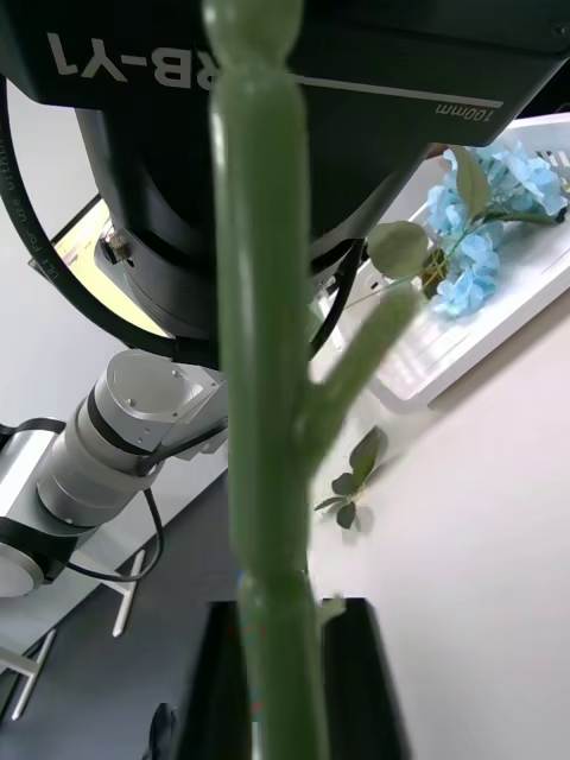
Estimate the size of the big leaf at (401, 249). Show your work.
Actual span ≈ 8.4 cm
Endpoints: (368, 249), (425, 249)
Span in pixels = 425 - 368 = 57 px
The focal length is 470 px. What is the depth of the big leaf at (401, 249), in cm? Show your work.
Distance from the camera = focal length × actual span / span in pixels = 470 × 8.4 / 57 = 69.3 cm
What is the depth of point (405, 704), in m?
0.353
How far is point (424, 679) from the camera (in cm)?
35.4
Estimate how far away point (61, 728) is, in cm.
239.6
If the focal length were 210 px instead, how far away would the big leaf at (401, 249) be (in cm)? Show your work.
Distance from the camera = focal length × actual span / span in pixels = 210 × 8.4 / 57 = 30.9 cm
